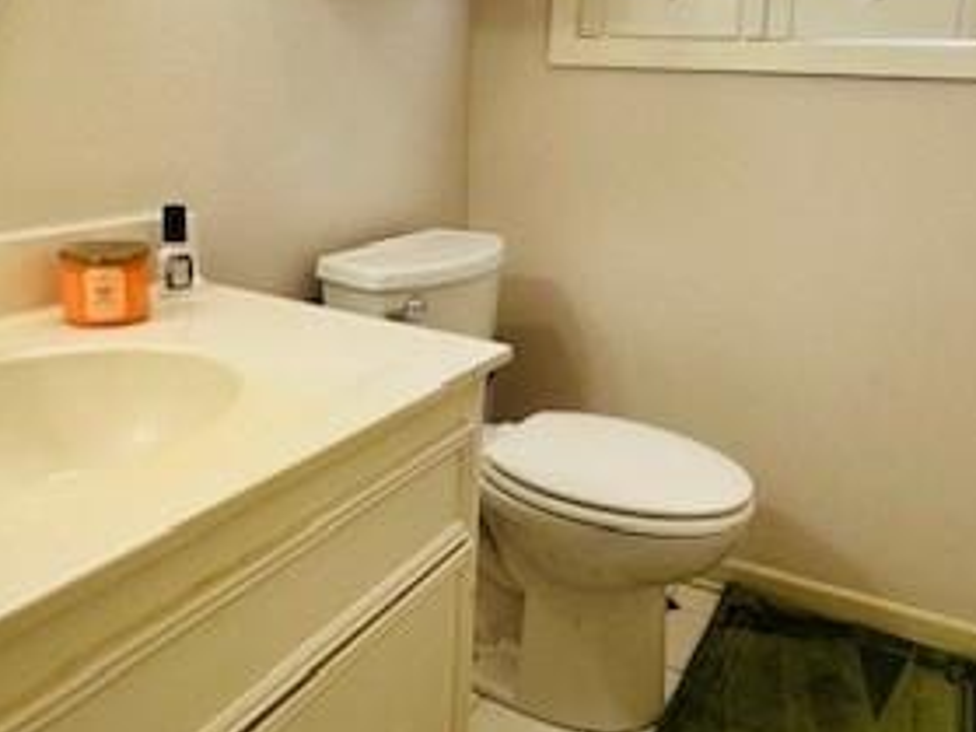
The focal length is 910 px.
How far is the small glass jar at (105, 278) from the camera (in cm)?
103.9
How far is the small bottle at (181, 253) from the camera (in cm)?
117.6
